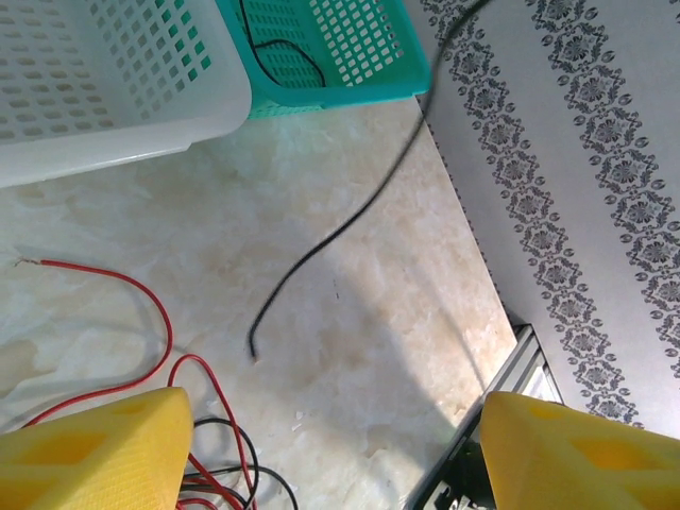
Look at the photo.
| the white basket at (109, 82) left/right of gripper | left |
| the white basket at (109, 82) height off gripper centerline, wrist view (m; positive means down) | -0.055 |
| remaining stroke from the fingertips to the white basket at (109, 82) (m) | 0.262 |
